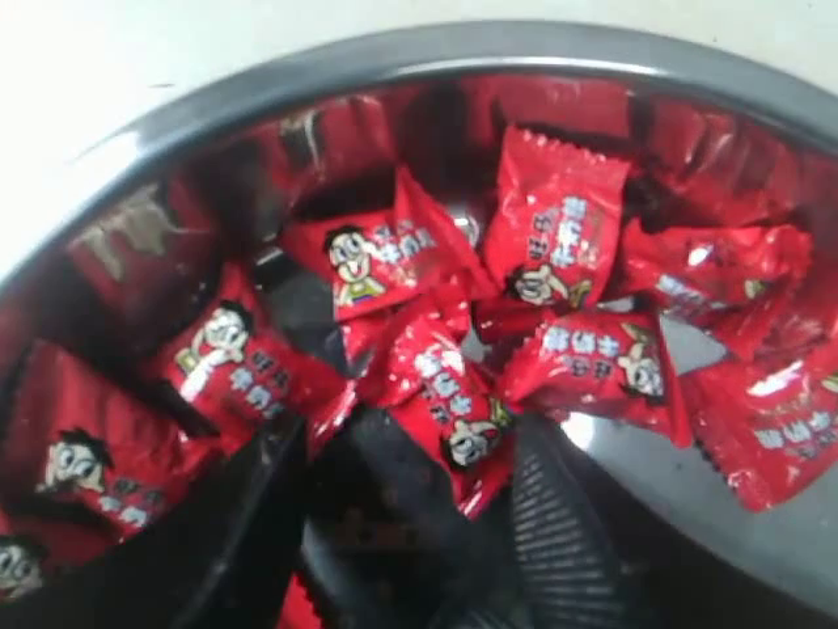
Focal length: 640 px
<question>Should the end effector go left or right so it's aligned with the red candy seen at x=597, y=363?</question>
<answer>right</answer>
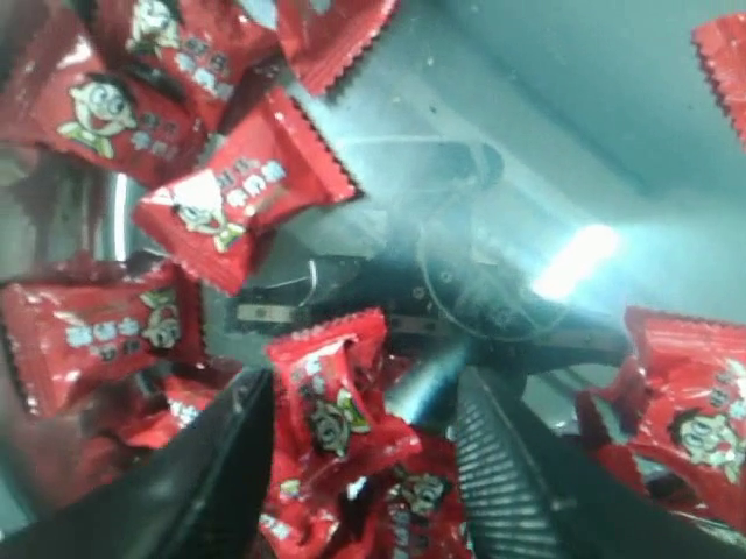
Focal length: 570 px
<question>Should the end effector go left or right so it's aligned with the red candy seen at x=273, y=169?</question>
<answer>left</answer>
